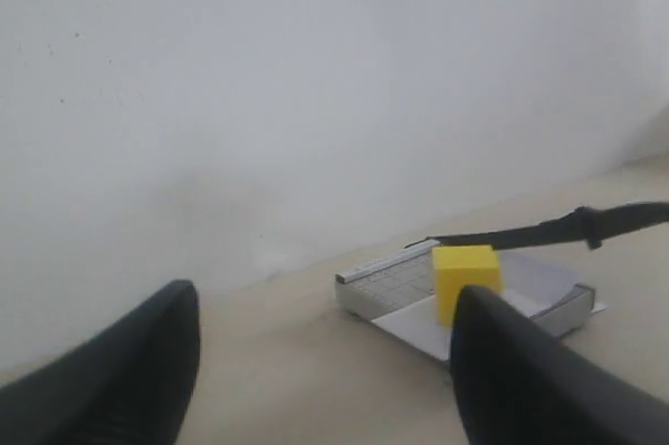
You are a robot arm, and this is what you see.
Prompt: Give the along-axis distance from the fingertip plane to the bright yellow matte cube seen at (459,265). No need to be exact.
Response: Approx. 0.36 m.

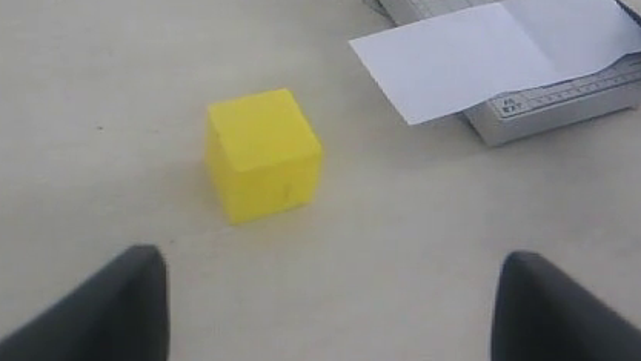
Prompt: Give the along-axis distance from the fingertip plane to the bright yellow matte cube seen at (262,142). No need to be exact.
Response: Approx. 0.35 m.

